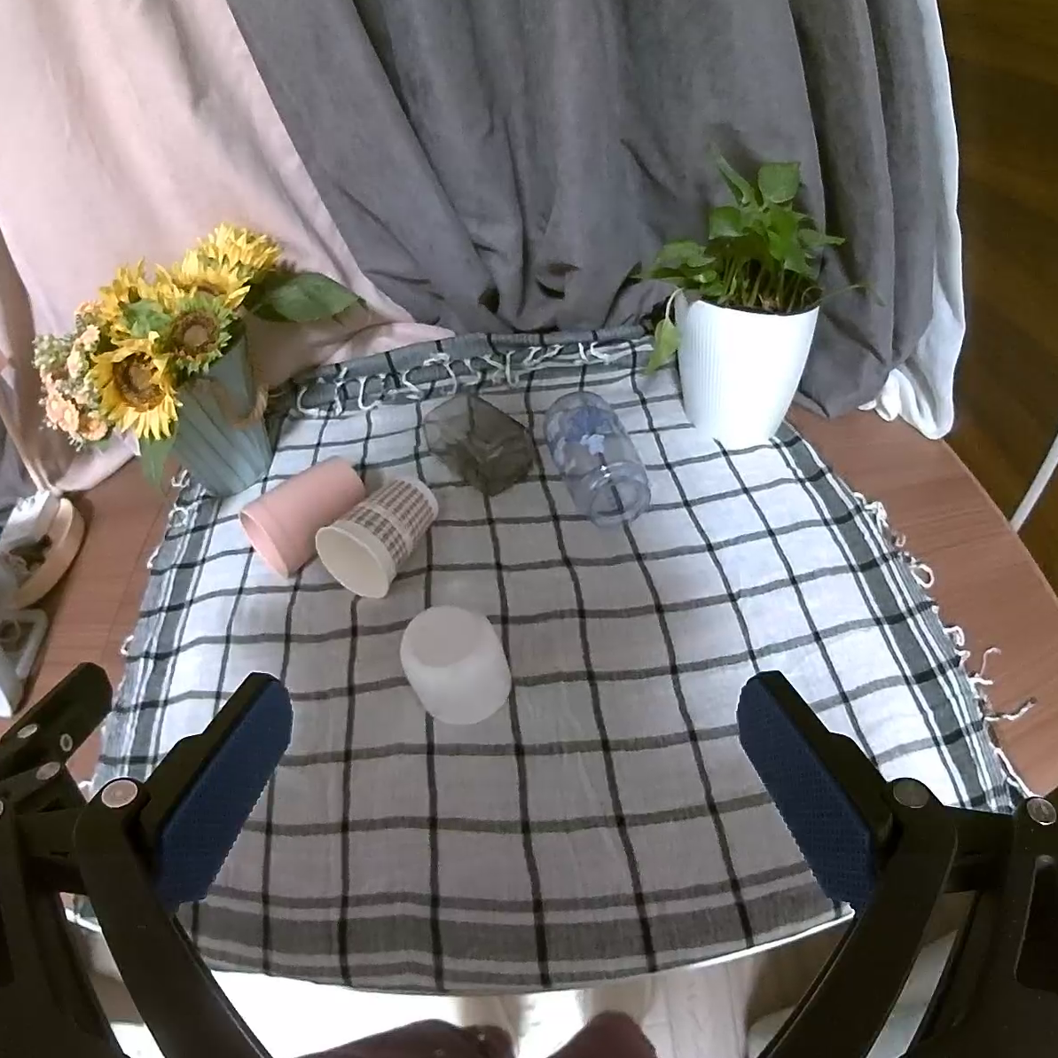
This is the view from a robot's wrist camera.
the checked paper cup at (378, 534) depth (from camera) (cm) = 41
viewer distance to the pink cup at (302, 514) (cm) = 44
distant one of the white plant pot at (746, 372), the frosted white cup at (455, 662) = white plant pot
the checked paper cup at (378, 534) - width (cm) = 6
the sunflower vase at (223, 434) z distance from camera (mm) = 502
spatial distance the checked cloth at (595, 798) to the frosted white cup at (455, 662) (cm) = 12
